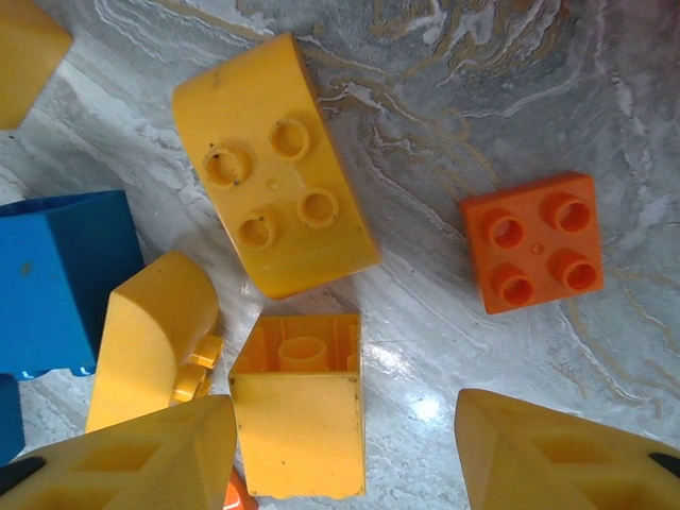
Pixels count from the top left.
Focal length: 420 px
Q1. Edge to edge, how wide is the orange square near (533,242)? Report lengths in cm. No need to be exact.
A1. 3 cm.

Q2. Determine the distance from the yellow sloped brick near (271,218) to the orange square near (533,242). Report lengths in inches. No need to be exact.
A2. 3 in.

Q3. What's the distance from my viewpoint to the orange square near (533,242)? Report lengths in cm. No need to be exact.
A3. 11 cm.

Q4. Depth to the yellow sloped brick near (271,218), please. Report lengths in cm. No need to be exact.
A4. 10 cm.

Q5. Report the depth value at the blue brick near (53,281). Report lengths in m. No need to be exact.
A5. 0.09 m.

